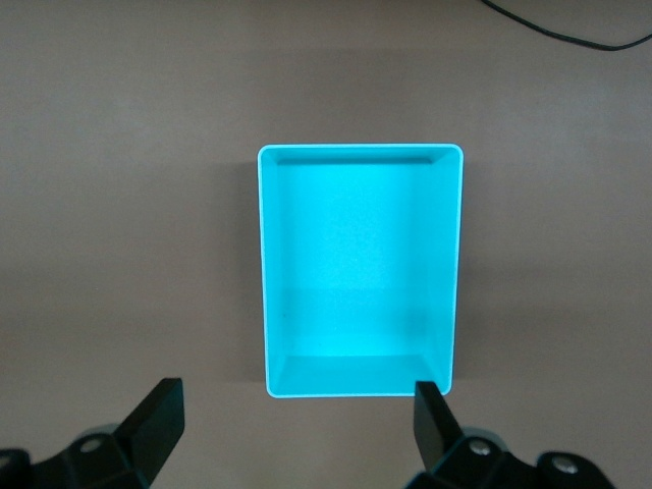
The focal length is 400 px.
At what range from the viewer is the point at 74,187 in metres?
0.561

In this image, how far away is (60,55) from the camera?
532 millimetres

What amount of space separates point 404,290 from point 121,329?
432 millimetres

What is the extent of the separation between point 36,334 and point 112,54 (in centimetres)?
43.1

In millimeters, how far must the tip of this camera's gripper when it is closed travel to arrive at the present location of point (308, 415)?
502

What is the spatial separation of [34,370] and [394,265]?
1.902 ft

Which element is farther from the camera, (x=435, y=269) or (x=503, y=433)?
(x=503, y=433)

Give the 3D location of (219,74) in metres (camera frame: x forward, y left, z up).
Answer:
(0.536, 0.149, 0.234)

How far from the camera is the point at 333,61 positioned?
21.01 inches

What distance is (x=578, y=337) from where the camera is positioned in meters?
0.600

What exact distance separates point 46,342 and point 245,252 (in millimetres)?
342

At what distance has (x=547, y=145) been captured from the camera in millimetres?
553

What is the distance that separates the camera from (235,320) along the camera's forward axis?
1.950 feet

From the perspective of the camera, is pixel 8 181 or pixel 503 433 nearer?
pixel 8 181

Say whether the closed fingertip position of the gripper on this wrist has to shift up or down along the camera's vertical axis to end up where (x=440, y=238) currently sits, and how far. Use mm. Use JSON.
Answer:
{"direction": "up", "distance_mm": 70}

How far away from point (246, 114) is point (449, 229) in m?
0.318

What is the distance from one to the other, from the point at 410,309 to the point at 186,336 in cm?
34.0

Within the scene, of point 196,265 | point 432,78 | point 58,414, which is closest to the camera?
point 432,78

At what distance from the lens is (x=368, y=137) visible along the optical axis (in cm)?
55.0

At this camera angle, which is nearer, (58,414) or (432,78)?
(432,78)

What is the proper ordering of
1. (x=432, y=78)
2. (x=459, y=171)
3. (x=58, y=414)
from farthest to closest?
(x=58, y=414) > (x=432, y=78) > (x=459, y=171)

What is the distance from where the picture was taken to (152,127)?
548 millimetres

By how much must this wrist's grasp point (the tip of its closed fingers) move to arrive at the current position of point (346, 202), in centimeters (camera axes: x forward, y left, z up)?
(39.7, -3.7, 12.2)

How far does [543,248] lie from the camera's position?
1.893 feet

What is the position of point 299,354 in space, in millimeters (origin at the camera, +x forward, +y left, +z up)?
(598, 45, -164)

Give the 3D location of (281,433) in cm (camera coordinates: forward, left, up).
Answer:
(62.6, 7.5, -29.9)

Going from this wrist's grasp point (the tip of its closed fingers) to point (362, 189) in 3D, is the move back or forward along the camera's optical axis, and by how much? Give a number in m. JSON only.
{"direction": "forward", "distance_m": 0.394}
